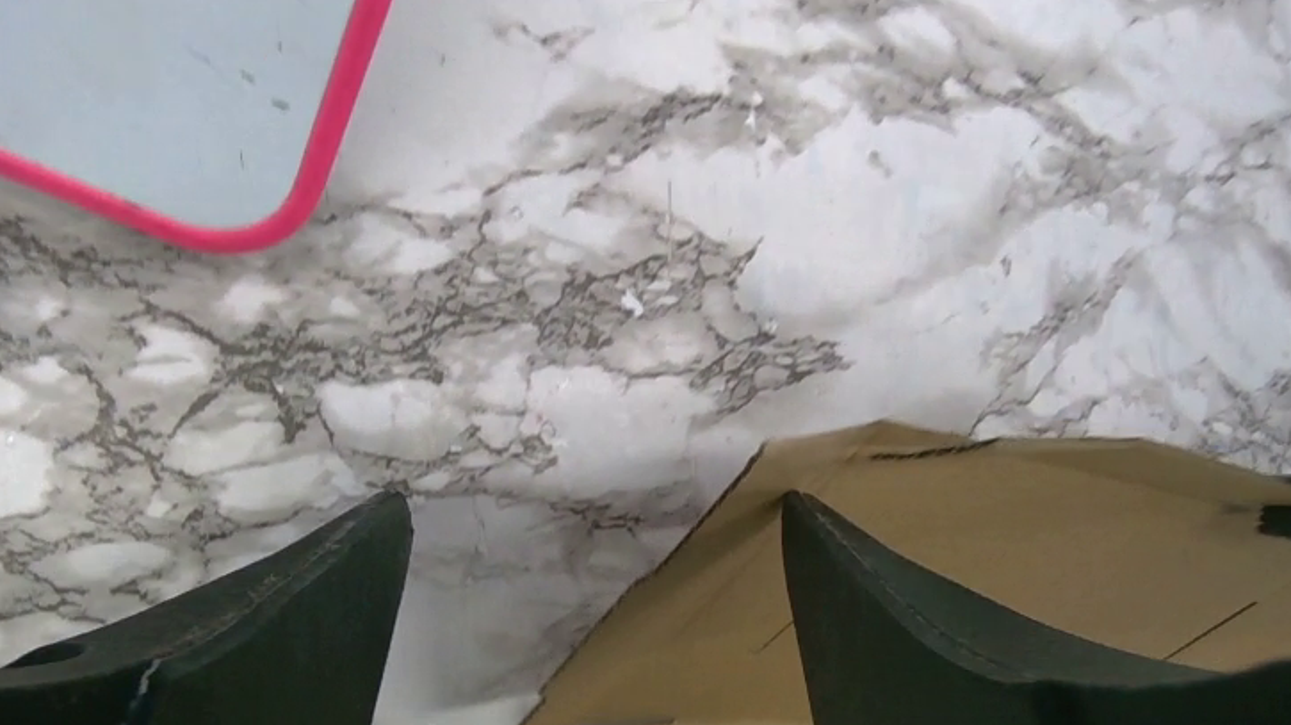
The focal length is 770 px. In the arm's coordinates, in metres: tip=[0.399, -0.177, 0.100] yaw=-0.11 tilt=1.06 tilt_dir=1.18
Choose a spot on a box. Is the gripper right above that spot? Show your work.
Box: at (1208, 615)
Spot straight below the gripper: (474, 509)
Gap right in the image ≈ 0.209 m
Gap up in the image ≈ -0.033 m
Image right, in the arm's axes = (cos(yaw), sin(yaw)) = (cos(-0.11), sin(-0.11)) = (0.994, -0.110)
Image up, in the arm's axes = (-sin(yaw), cos(yaw)) = (0.110, 0.994)
Move = gap right · image right + gap up · image up = 0.209 · (0.994, -0.110) + (-0.033) · (0.110, 0.994) = (0.204, -0.056) m
Goal = tip + move = (0.399, -0.177) + (0.204, -0.056) = (0.603, -0.233) m
Length of the move = √(0.204² + (-0.056)²) = 0.212 m
Lined up (within 0.02 m)? 0.212 ≥ 0.02, so no
